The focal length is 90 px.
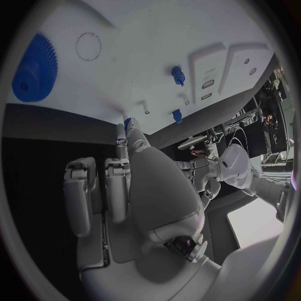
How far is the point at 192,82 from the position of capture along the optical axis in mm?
110

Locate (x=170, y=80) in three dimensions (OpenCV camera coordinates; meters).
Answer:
(0.032, -0.081, 0.104)

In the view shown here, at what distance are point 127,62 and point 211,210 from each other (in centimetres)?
312.5

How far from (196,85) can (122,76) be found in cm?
11.4

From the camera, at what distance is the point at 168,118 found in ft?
0.715

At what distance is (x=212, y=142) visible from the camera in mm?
1153

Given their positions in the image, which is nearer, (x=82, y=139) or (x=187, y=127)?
(x=82, y=139)

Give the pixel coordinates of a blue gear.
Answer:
[34, 65]

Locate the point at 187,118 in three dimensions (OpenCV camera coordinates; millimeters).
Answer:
(133, -87, 263)

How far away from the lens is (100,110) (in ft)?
0.379

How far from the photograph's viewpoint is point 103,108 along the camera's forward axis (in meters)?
0.113

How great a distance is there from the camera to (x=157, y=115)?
7.38 inches

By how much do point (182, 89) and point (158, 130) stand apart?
0.156 meters

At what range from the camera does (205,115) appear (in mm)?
274

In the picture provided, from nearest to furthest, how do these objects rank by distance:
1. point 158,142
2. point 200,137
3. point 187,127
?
point 187,127, point 158,142, point 200,137

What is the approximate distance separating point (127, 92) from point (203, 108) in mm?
235

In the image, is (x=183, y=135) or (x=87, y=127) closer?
(x=87, y=127)

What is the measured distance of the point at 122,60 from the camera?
62 millimetres
